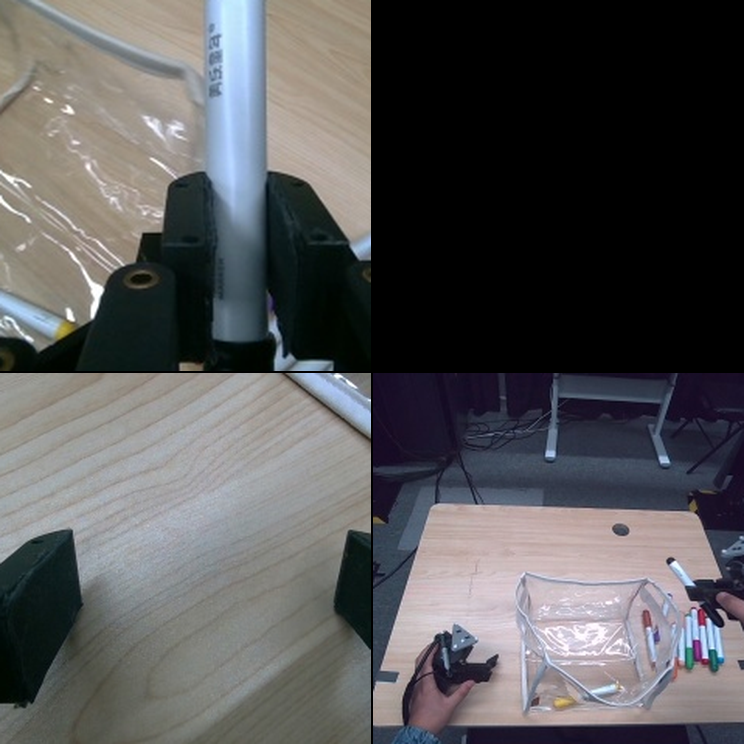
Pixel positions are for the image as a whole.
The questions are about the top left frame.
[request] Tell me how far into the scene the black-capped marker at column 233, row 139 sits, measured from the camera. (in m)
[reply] around 0.101 m
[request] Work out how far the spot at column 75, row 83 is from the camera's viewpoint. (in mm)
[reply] around 415 mm
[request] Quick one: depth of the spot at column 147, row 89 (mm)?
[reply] around 408 mm
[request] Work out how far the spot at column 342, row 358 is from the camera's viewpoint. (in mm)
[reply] around 74 mm
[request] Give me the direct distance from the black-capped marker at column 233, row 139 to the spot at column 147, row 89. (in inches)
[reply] around 12.6 in
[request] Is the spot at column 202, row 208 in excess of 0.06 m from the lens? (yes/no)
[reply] yes
